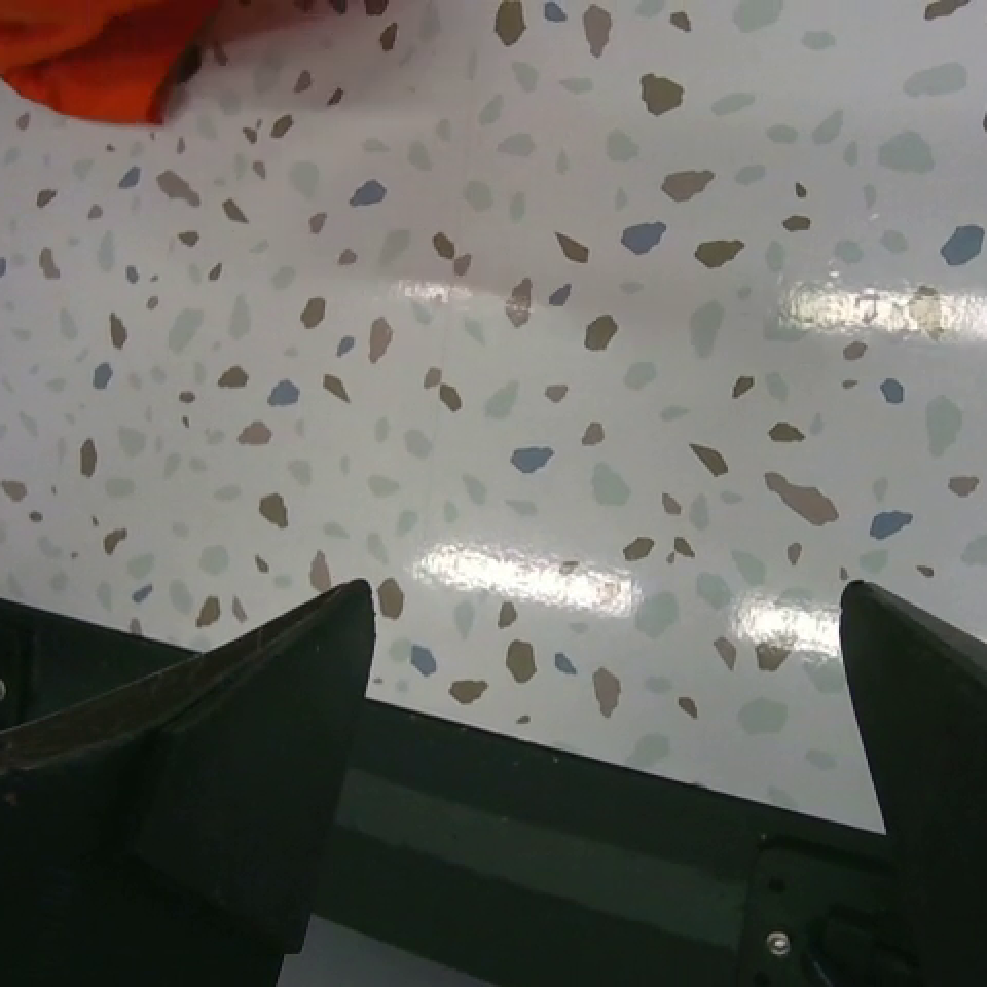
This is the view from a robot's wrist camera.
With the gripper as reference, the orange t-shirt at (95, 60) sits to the left.
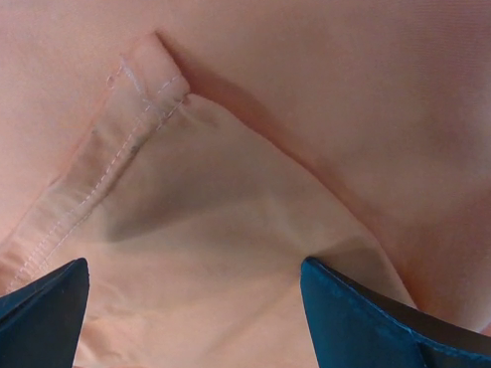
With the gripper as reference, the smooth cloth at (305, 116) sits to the right.
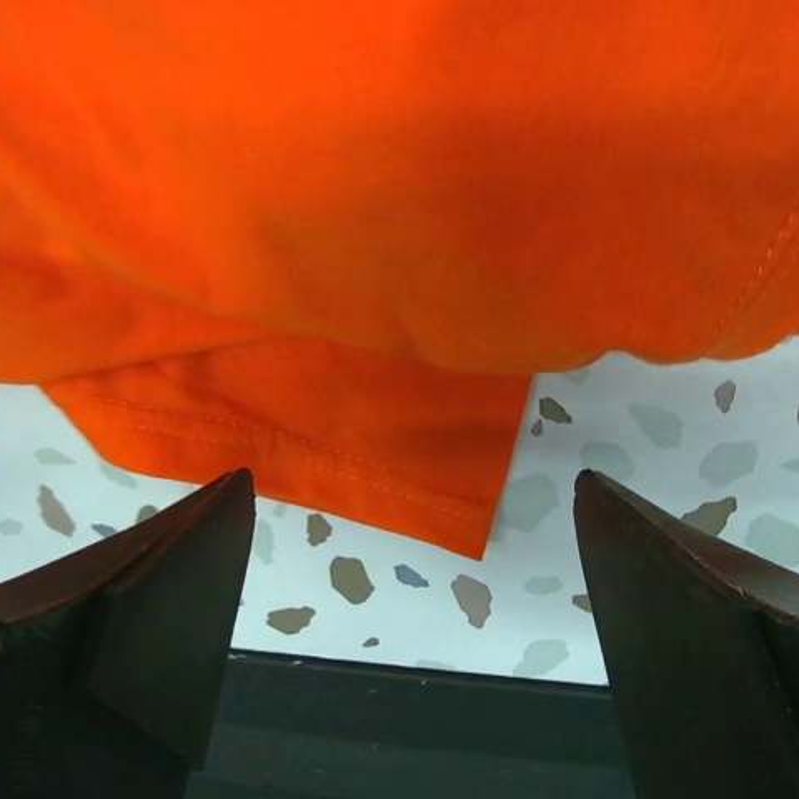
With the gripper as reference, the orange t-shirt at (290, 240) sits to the left.
